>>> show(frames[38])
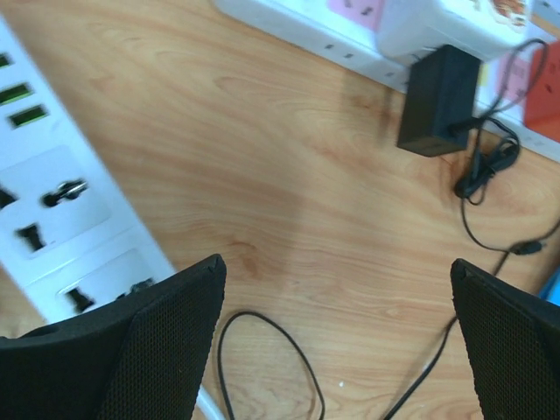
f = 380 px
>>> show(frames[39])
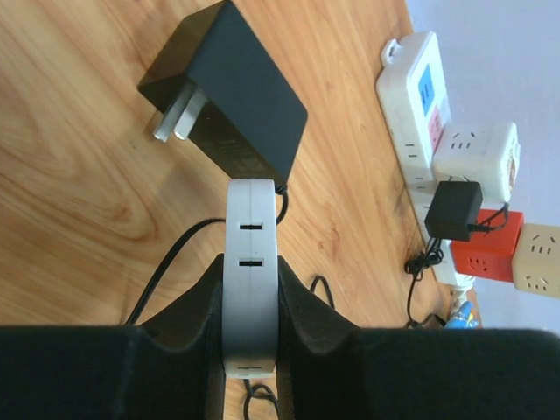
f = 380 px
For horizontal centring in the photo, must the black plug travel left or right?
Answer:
left
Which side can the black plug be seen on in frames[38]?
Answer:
right
